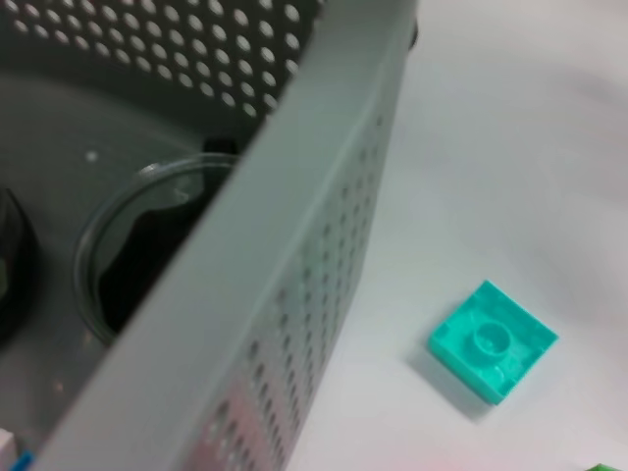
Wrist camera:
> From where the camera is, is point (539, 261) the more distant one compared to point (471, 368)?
Yep.
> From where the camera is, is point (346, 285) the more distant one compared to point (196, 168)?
Nope.
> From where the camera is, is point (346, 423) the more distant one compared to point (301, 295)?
Yep.
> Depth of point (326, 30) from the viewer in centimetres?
7.0 centimetres.
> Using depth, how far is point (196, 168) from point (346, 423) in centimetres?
10.0 centimetres.
